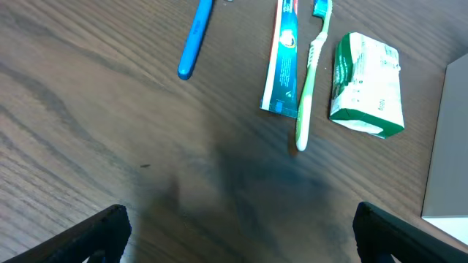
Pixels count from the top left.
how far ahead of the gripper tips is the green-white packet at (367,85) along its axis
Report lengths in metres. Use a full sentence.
Depth-wise, along the approach, the green-white packet at (367,85) lies in front of the fingers by 0.12 m.
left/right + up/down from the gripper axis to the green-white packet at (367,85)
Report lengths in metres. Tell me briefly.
It's 0.11 m right and 0.02 m up.
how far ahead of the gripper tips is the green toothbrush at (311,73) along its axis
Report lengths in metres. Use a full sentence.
Depth-wise, along the approach, the green toothbrush at (311,73) lies in front of the fingers by 0.15 m.
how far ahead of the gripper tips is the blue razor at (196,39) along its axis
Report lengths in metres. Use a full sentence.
Depth-wise, along the approach, the blue razor at (196,39) lies in front of the fingers by 0.15 m.
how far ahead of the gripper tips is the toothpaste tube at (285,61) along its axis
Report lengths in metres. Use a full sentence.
Depth-wise, along the approach, the toothpaste tube at (285,61) lies in front of the fingers by 0.14 m.
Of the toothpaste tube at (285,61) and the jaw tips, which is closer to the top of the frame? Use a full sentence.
The toothpaste tube at (285,61) is closer to the top edge than the jaw tips.
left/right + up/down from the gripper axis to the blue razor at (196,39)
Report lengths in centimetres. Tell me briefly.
Shift 3 cm left and 5 cm up.
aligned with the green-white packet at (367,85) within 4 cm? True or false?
False.
